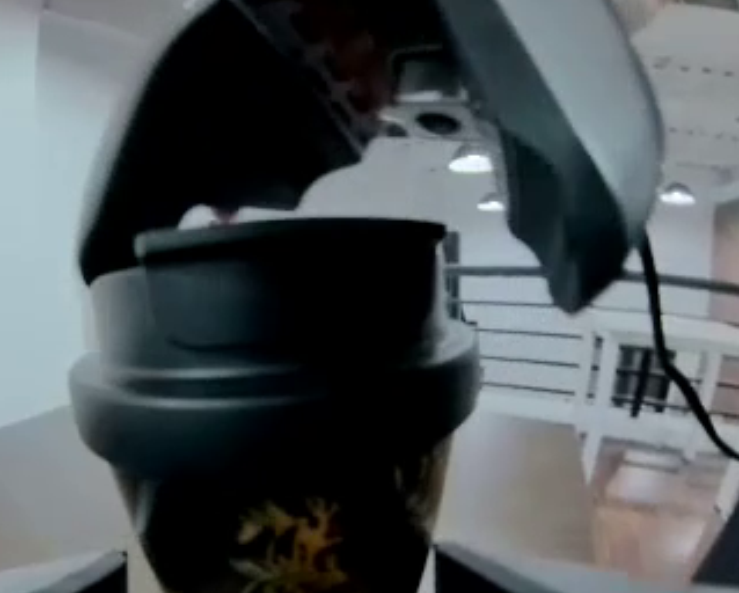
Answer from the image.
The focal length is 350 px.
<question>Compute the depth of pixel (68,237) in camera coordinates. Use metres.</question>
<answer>1.36 m</answer>
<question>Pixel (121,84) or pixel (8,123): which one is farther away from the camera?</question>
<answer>pixel (121,84)</answer>
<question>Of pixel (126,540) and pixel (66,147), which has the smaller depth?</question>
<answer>pixel (126,540)</answer>
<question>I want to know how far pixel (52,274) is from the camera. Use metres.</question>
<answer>1.27 m</answer>
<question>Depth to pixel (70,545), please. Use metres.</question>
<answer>0.16 m</answer>
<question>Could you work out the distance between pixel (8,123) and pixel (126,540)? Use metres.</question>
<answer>1.75 m</answer>
